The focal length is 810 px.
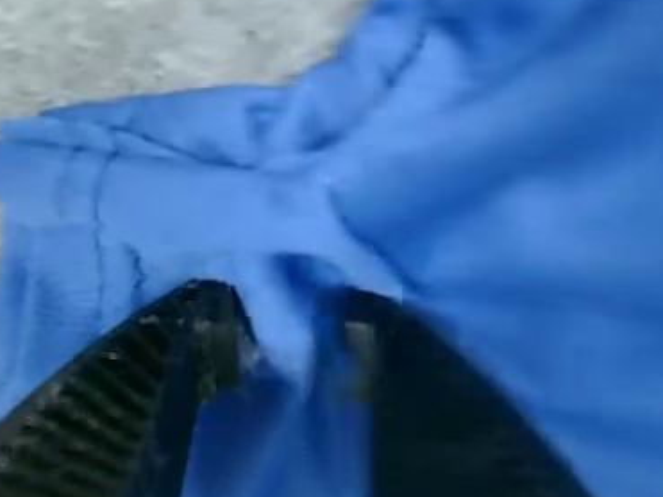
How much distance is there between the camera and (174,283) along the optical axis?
11.9 centimetres

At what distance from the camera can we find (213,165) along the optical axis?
0.346 feet

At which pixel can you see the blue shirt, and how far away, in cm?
(576,42), 9.3 cm

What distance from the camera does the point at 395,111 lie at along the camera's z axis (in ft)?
0.320

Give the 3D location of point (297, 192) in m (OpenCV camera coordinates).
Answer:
(-0.004, -0.007, 0.105)

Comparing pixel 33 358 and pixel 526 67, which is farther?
pixel 33 358

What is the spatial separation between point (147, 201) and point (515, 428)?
54mm

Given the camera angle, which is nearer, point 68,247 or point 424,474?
point 424,474

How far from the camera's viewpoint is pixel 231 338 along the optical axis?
4.55 inches

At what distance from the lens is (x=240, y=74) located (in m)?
0.100

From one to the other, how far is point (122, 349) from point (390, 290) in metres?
0.037

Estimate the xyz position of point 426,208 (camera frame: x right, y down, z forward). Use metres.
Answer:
(0.012, -0.005, 0.106)

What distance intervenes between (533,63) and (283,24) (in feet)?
0.097

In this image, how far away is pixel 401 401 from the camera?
102mm

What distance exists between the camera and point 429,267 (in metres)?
0.113

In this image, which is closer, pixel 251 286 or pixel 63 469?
pixel 63 469

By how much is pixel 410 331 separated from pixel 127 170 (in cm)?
4.4

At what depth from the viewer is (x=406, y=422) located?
0.098 meters
